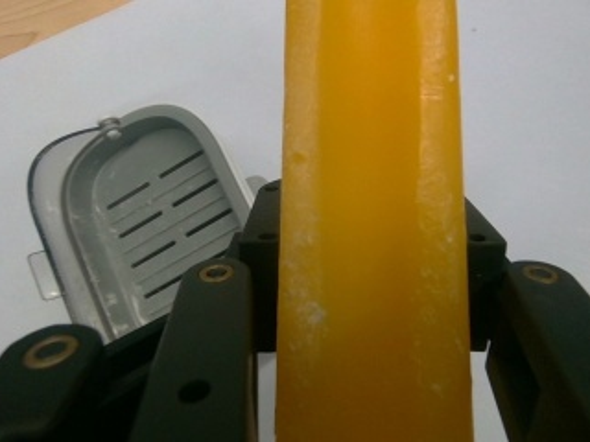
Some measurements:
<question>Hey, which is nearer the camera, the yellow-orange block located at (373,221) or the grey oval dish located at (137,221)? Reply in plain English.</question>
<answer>The yellow-orange block, by the look of it.</answer>
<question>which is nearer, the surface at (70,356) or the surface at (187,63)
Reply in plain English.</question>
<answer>The surface at (70,356) is closer to the camera.</answer>
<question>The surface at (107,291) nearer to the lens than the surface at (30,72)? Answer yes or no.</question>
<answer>yes</answer>
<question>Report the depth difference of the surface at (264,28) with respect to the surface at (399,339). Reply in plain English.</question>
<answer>My estimate is 18.8 centimetres.</answer>
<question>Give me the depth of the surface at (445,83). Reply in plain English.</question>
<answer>About 7.5 centimetres.</answer>
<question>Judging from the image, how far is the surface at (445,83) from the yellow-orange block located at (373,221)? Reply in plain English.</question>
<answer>It's about 3.1 centimetres.</answer>
